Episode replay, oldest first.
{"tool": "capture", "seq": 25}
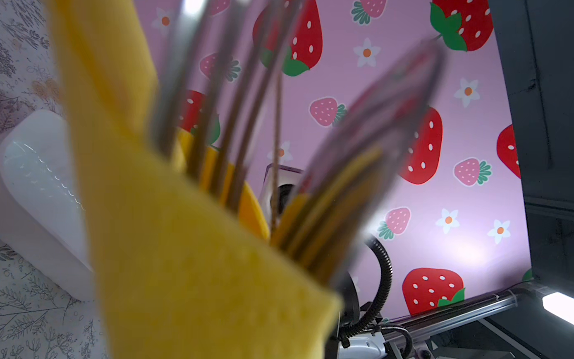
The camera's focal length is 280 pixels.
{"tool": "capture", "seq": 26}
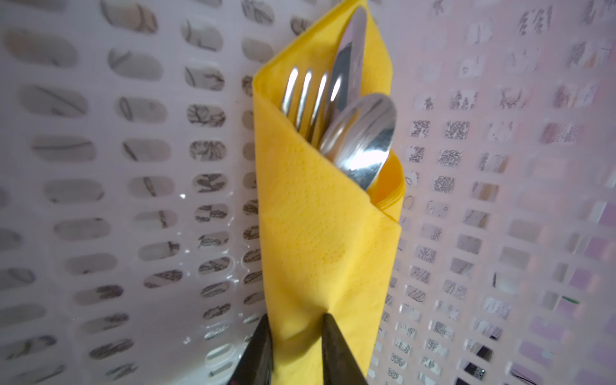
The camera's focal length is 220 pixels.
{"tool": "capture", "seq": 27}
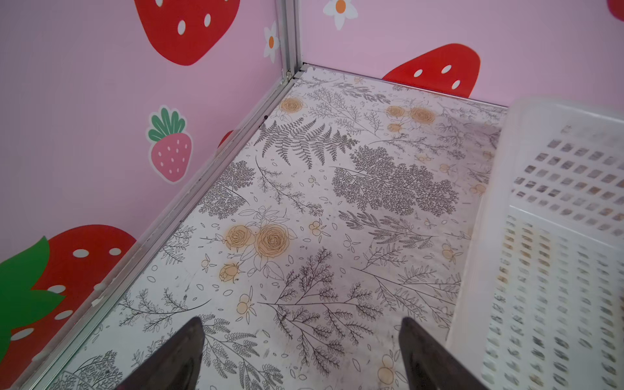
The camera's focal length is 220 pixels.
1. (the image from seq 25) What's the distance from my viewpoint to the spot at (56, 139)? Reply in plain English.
The camera is 374 mm from the spot at (56, 139).
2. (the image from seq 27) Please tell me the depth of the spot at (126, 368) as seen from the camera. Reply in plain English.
Maybe 191 mm.
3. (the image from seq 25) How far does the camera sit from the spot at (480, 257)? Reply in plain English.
About 767 mm from the camera.
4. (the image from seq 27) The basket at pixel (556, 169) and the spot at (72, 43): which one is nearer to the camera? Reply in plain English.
The spot at (72, 43), by the look of it.
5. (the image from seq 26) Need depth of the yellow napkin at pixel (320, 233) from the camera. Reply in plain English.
That's 68 mm.
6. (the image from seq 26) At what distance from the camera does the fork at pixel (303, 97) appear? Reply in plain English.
Depth: 65 mm.
